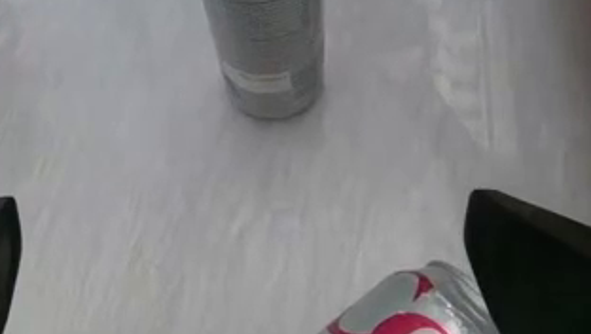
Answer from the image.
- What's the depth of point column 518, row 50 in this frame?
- Estimated at 0.364 m.
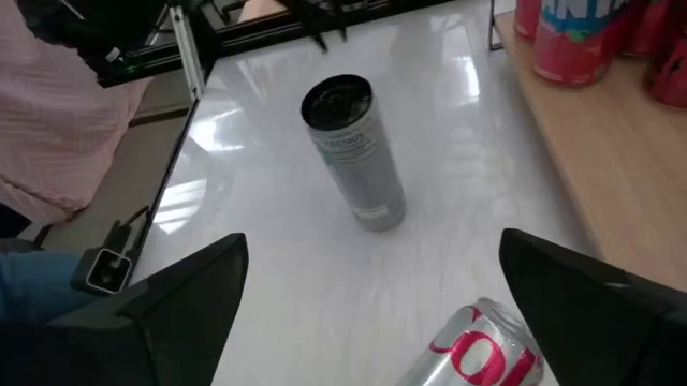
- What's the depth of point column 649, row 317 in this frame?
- Estimated at 0.063 m.
